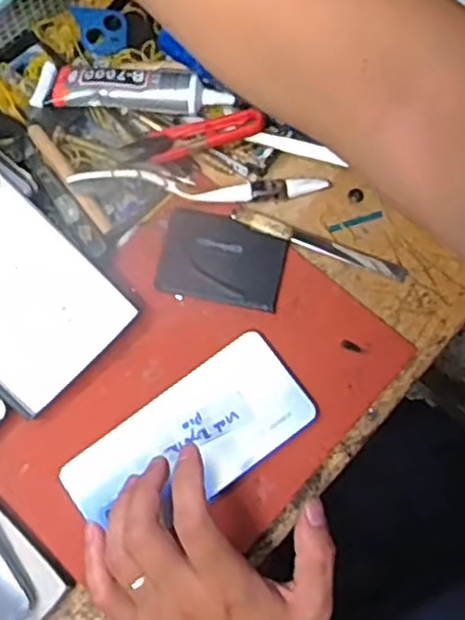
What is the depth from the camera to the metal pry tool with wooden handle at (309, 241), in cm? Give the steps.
Edges: (234, 212), (407, 276)
True span across the view ~ 13.2 cm
Span in the image = sqrt((407 - 234)**2 + (276 - 212)**2) = 184 px
Focal length ~ 700 px
Distance = focal length * true span / span in the image = 700 * 13.2 / 184 = 50.2 cm
